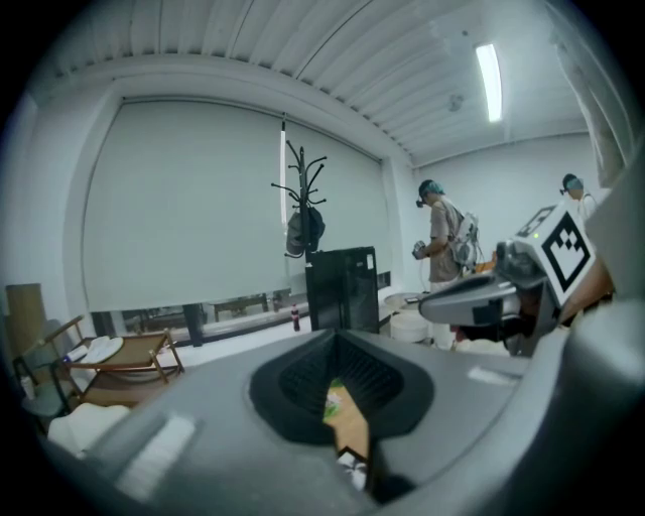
Straight-line distance, the surface at (401, 239) to the surface at (382, 131): 173 centimeters.
The estimated depth of the surface at (290, 308) from the camera is 144 centimeters.
Between the surface at (330, 172) and the surface at (401, 239), the one that comes first in depth is the surface at (330, 172).
